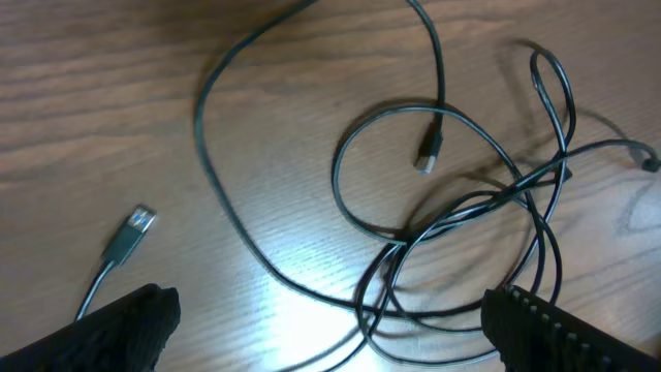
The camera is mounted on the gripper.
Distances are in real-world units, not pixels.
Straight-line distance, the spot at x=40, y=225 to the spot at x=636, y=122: 48.7cm.
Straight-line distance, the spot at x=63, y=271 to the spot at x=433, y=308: 27.9cm.
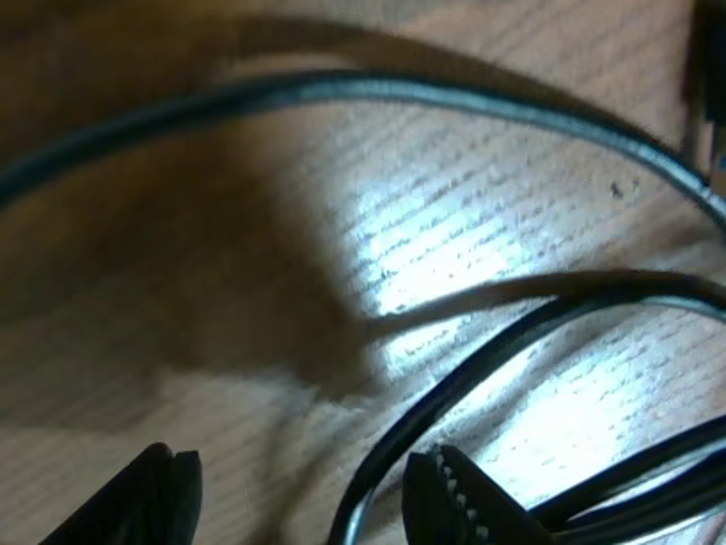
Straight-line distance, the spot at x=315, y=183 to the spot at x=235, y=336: 3.0cm.
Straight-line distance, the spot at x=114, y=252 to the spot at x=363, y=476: 6.5cm.
